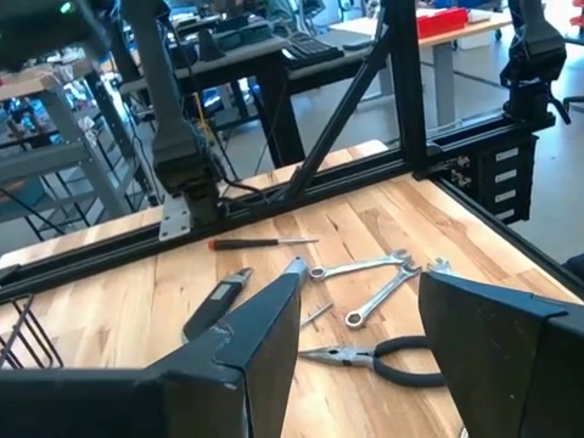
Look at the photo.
- up or down, gripper frame, gripper line to the silver wrench at pixel [355, 320], how far
(in cm)
= 19.2 down
- In gripper-forward terms, how far away is the pliers from the tips in cm? Just the number.
= 21.8
- In the image seen by the wrist camera, must the arm shift upward or downward to aim at the pliers?
= down
